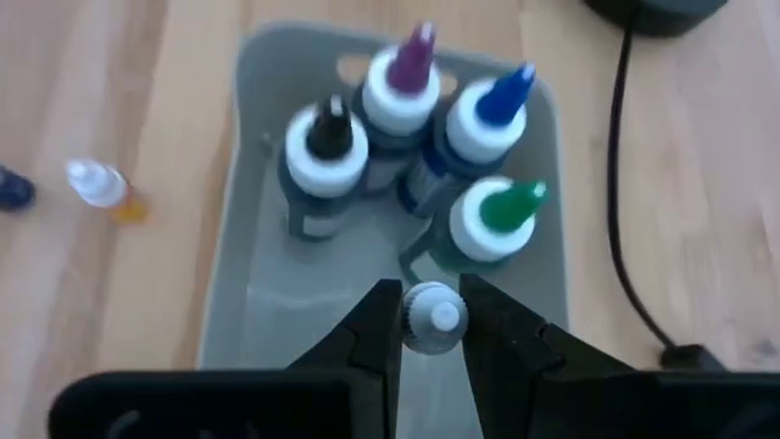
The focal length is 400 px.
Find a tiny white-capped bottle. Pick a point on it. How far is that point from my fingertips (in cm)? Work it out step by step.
Where the fingertips would meet: pixel (431, 289), depth ≈ 10.9 cm
Tiny white-capped bottle: pixel (434, 305), depth ≈ 9.8 cm
Forward = object depth − fingertip depth = 9.8 − 10.9 = -1.1 cm
Right of the fingertips ≈ 0.0 cm
Down from the fingertips ≈ 0.2 cm
Distance = √(forward² + right² + down²) = √((-1.1)² + 0.0² + 0.2²) = 1.1 cm
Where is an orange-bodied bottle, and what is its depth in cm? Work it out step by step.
Position in the image: (99, 182)
Edges: (92, 204), (121, 175)
Size in the image = √((121 − 92)² + (204 − 175)²) = 41 px
Real size ≈ 1.8 cm
Distance = focal length × real size ÷ size in the image = 400 × 1.8 ÷ 41 = 17.6 cm
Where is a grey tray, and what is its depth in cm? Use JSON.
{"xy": [288, 282], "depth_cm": 20.9}
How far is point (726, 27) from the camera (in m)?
0.34
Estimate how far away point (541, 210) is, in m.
0.18
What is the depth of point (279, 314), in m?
0.20
